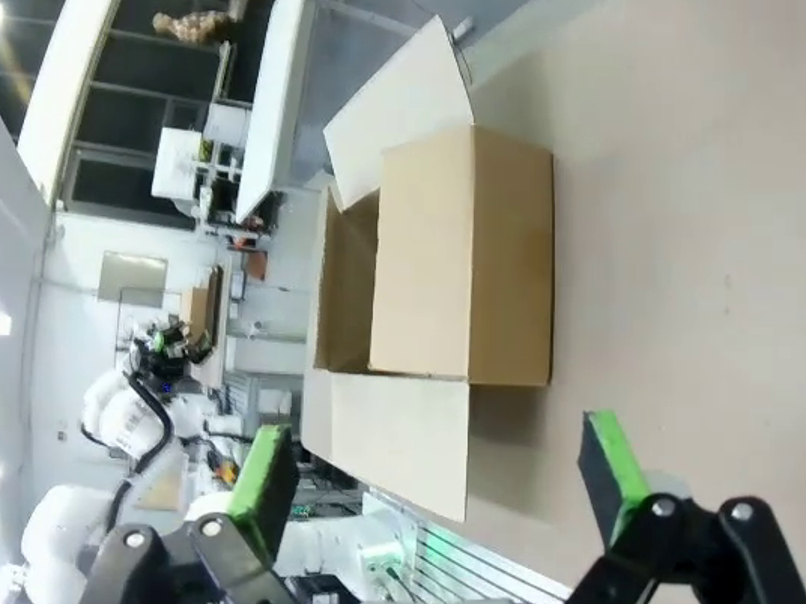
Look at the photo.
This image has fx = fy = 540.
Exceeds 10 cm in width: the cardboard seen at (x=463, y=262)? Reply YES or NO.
YES
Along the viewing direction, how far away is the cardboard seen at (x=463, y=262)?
0.487 m
